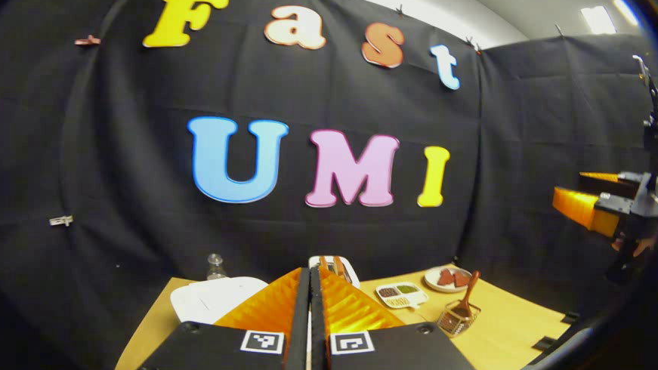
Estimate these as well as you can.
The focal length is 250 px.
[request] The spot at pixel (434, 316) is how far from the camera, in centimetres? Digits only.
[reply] 61.8
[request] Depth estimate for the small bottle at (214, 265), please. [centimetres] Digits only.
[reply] 52.1
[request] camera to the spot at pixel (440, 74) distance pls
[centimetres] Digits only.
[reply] 96.7
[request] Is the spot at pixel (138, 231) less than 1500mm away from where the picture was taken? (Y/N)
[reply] Y
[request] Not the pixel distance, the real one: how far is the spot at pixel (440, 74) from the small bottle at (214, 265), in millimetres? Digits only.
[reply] 1250
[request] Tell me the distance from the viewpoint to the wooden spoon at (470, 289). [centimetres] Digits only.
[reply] 54.4
